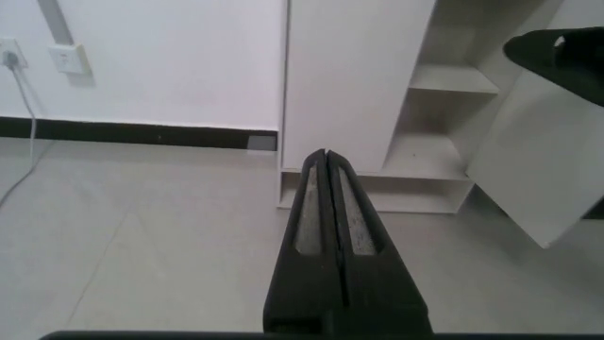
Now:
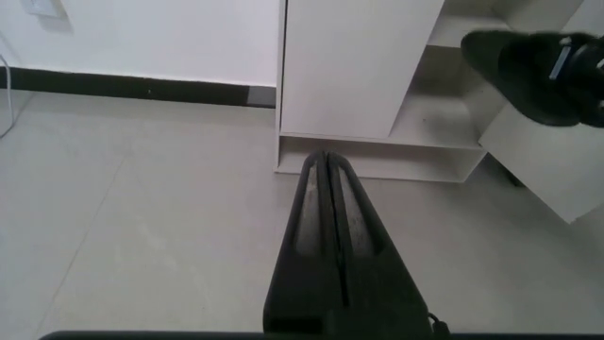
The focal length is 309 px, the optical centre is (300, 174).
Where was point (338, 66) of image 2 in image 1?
[332, 107]
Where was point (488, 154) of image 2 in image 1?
[475, 185]
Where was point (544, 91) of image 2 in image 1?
moved
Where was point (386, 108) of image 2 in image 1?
[377, 143]
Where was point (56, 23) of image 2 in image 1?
[82, 79]
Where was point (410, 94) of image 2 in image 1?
[398, 132]
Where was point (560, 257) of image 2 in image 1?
[557, 281]
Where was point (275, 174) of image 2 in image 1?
[277, 209]
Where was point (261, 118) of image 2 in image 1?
[263, 160]
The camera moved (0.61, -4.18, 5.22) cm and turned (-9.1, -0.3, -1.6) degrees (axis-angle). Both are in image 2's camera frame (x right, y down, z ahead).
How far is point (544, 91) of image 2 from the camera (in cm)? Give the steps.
Match in image 1: it moved, so can't triangulate
Estimated depth ~ 39.7 cm
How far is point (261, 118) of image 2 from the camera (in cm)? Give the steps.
Match in image 1: (263, 160)
Lens distortion: small
Corrected for the turn = (263, 160) rotated by (9.1, 0.3, 1.6) degrees = (265, 109)
Parallax in y = 109 - 118 = -9 px, too small to triangulate
Estimated depth ~ 96.2 cm
